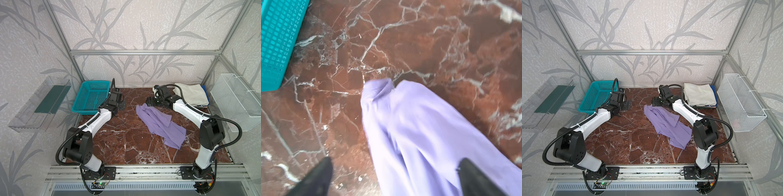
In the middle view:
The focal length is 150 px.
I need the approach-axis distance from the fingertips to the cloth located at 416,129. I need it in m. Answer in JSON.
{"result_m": 0.105}
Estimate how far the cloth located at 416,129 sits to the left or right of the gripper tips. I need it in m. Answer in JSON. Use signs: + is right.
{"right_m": 0.036}
